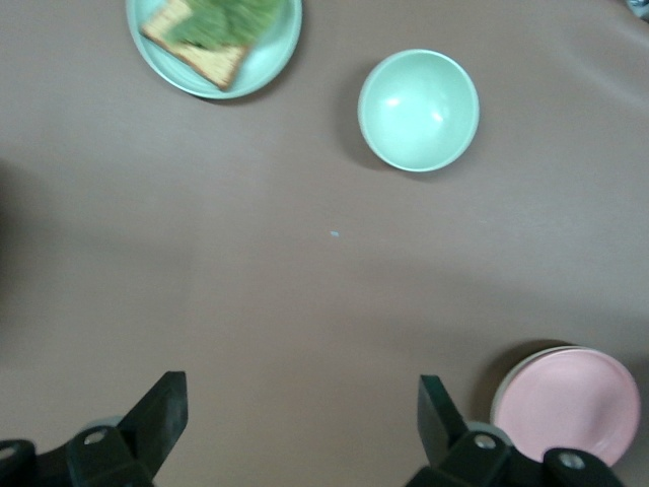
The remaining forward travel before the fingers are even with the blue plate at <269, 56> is 13.1 in.
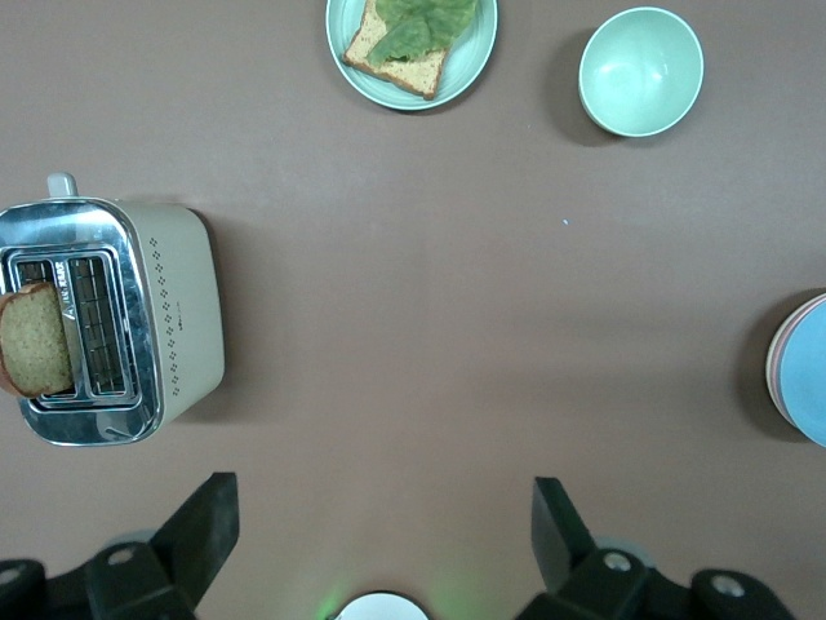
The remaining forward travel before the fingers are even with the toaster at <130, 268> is 12.7 in.
